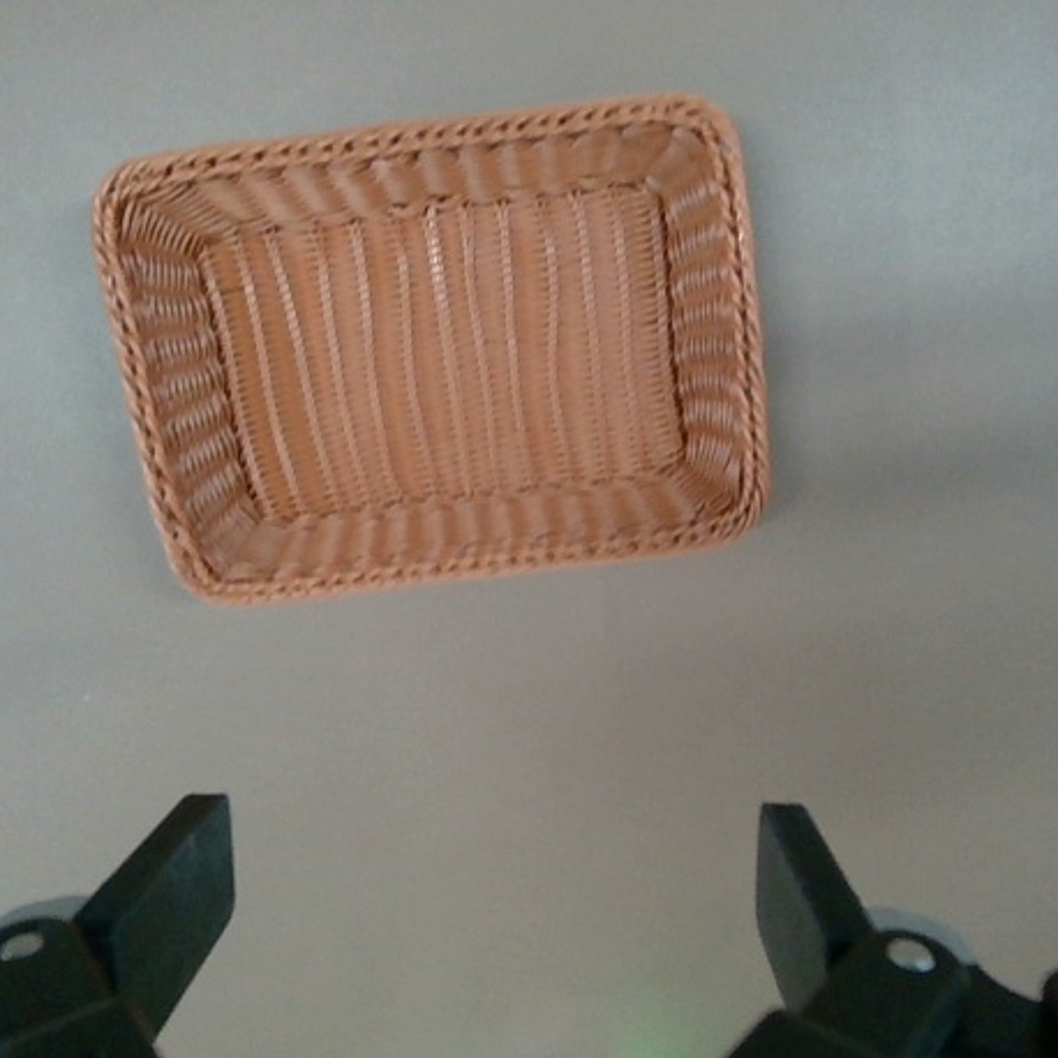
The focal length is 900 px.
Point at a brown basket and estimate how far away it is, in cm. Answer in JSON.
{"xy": [456, 347], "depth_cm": 54.7}
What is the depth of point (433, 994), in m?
0.642
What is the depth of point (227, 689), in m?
0.589
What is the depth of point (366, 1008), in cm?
64.2
